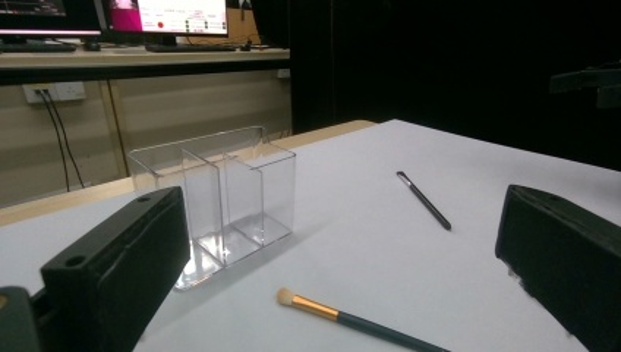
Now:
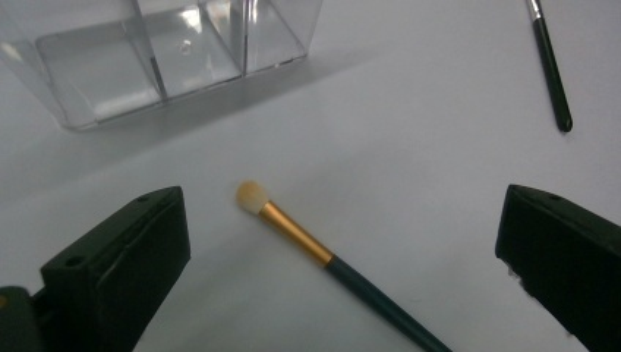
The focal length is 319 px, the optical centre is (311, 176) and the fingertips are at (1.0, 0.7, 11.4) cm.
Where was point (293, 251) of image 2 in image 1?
[315, 317]
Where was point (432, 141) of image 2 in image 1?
[376, 252]
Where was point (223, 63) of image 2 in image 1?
[250, 246]
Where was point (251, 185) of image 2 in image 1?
[283, 289]
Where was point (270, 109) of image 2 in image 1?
[281, 259]
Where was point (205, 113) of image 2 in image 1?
[247, 270]
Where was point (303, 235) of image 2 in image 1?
[318, 305]
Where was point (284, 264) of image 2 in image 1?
[311, 326]
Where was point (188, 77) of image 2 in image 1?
[235, 253]
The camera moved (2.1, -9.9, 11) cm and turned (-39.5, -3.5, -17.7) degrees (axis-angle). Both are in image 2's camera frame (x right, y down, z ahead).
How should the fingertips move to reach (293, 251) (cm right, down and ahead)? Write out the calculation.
In image 1: (315, 317)
Lens distortion: small
Corrected for the turn = (315, 317) rotated by (39.5, 3.5, 17.7) degrees = (327, 88)
Disparity in y = 88 − 251 = -163 px
Pixels from centre = 88 − 176 = -88 px
Depth = (focal length × move down − pixels from centre × move ahead) ÷ disparity = (319 × (-9.9) − (-88) × 11) ÷ (-163) = (-3158.1 − (-968)) ÷ (-163) = -2190.1 ÷ (-163) = 13.4 cm
Right of the camera = (x − centre x) × depth ÷ focal length = (293 − 311) × 13.4 ÷ 319 = -0.8 cm
Down from the camera = (y − centre y) × depth ÷ focal length = (251 − 176) × 13.4 ÷ 319 = 3.2 cm
Offset = (right, down, depth) − fingertips = (-0.8, 3.2, 13.4) − (1.0, 0.7, 11.4) = (-1.8, 2.5, 2.0) cm
Would closing now pinch that exact spot? no
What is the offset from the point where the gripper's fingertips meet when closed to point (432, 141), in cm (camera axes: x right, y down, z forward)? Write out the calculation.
In image 1: (376, 252)
Lens distortion: small
Corrected for the turn = (376, 252) rotated by (39.5, 3.5, 17.7) degrees = (410, 45)
Disparity in y = 45 − 141 = -96 px
Pixels from centre = 45 − 176 = -131 px
Depth = (focal length × move down − pixels from centre × move ahead) ÷ disparity = (319 × (-9.9) − (-131) × 11) ÷ (-96) = (-3158.1 − (-1441)) ÷ (-96) = -1717.1 ÷ (-96) = 17.9 cm
Right of the camera = (x − centre x) × depth ÷ focal length = (432 − 311) × 17.9 ÷ 319 = 6.8 cm
Down from the camera = (y − centre y) × depth ÷ focal length = (141 − 176) × 17.9 ÷ 319 = -2.0 cm
Offset = (right, down, depth) − fingertips = (6.8, -2.0, 17.9) − (1.0, 0.7, 11.4) = (5.8, -2.7, 6.5) cm
Would closing now pinch that exact spot? no
